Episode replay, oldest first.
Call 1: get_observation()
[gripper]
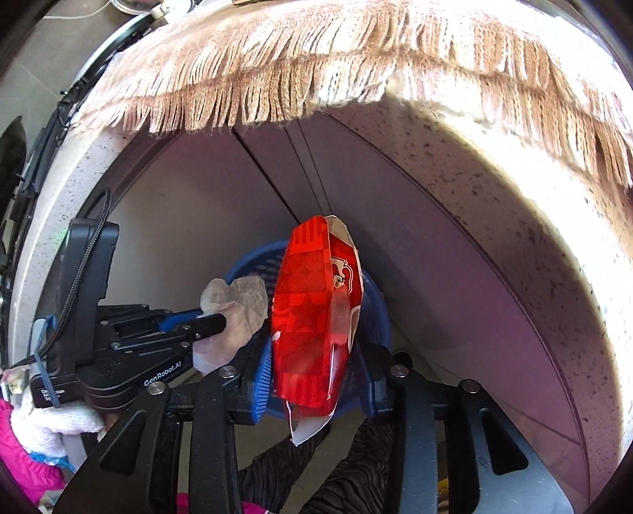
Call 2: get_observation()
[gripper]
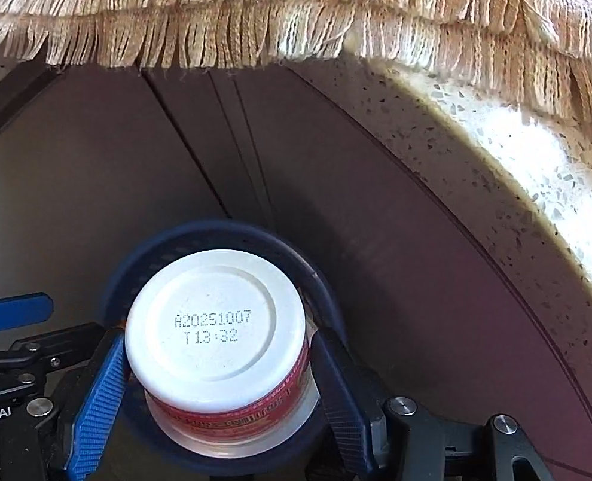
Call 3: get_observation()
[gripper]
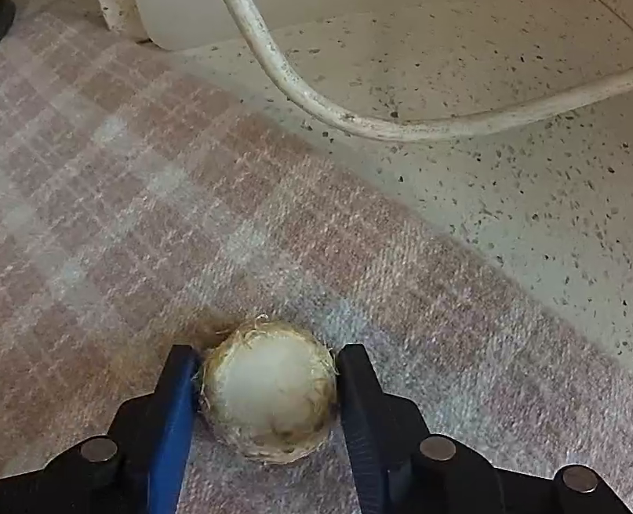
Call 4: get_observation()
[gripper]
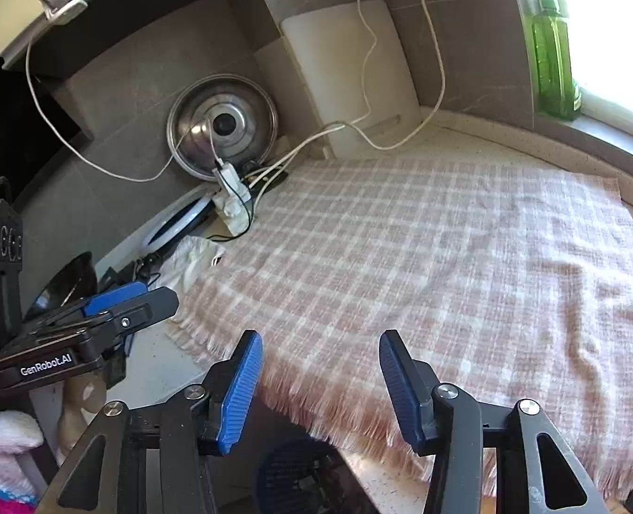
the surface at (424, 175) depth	47.1 centimetres
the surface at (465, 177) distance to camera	43.1 centimetres
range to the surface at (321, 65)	49.9 centimetres
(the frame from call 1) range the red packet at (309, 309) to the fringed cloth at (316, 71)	9.1 centimetres
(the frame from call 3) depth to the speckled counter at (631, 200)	16.4 centimetres
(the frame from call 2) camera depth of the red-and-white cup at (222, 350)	9.9 centimetres
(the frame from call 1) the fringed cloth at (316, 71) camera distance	6.1 centimetres
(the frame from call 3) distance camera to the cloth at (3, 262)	14.3 centimetres
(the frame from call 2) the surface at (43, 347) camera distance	12.6 centimetres
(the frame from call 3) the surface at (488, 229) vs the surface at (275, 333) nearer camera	the surface at (275, 333)
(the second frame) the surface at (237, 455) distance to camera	11.4 centimetres
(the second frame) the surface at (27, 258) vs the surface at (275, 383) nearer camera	the surface at (275, 383)
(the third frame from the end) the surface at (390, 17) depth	9.3 centimetres
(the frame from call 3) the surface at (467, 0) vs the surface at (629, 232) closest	the surface at (629, 232)
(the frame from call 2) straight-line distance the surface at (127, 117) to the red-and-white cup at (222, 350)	24.2 centimetres
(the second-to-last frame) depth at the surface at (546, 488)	7.2 centimetres
